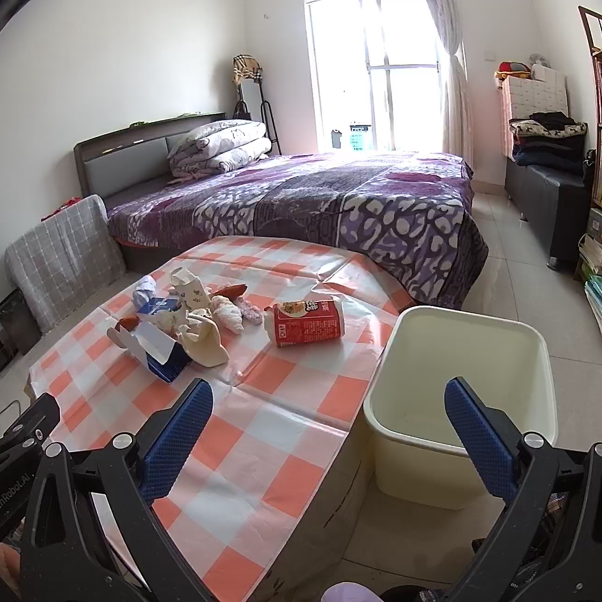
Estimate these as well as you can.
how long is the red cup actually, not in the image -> 0.101 metres.
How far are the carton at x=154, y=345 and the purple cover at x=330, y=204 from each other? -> 0.503 metres.
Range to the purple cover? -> 0.665 metres.
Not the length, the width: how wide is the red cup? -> 0.054 metres.
